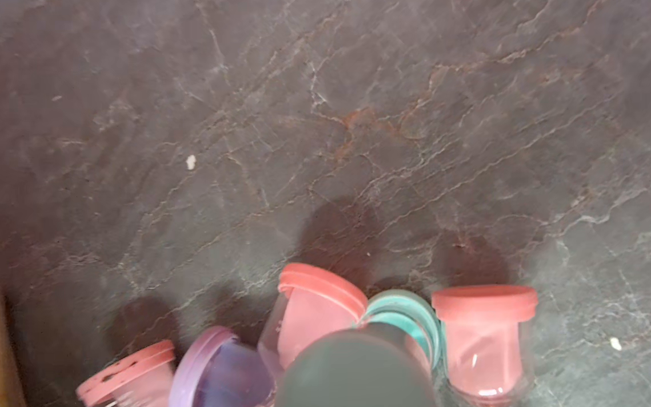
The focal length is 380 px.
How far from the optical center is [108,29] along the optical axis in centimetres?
25.5

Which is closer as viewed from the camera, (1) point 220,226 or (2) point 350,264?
(2) point 350,264

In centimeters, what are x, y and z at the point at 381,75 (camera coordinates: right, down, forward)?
(3.0, -6.1, 20.2)

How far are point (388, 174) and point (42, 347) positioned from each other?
22.9 centimetres

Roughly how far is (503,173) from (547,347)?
0.081m

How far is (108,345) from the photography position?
0.238 m

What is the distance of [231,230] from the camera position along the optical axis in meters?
0.220

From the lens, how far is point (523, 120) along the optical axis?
17.9 cm

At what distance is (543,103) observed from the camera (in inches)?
6.94

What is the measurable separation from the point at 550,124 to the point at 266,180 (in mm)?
147

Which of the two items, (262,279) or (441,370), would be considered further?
(262,279)

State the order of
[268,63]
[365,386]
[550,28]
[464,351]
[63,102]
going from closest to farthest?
[365,386] → [464,351] → [550,28] → [268,63] → [63,102]

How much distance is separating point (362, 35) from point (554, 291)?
155 mm

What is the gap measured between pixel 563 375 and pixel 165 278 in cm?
21.5

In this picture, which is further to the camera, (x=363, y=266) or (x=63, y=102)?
(x=63, y=102)

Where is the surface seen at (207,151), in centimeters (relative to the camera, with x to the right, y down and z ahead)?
(-6.4, -2.6, 22.9)

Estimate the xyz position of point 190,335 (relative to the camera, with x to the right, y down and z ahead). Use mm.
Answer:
(-73, 69, 223)

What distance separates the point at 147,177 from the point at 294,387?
0.585ft

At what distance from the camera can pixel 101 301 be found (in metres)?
0.242

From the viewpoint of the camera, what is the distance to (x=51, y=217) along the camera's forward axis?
10.10 inches

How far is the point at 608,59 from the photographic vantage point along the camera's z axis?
169mm

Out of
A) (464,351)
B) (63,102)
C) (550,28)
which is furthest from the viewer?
(63,102)

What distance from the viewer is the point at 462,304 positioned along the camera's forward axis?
0.143 metres
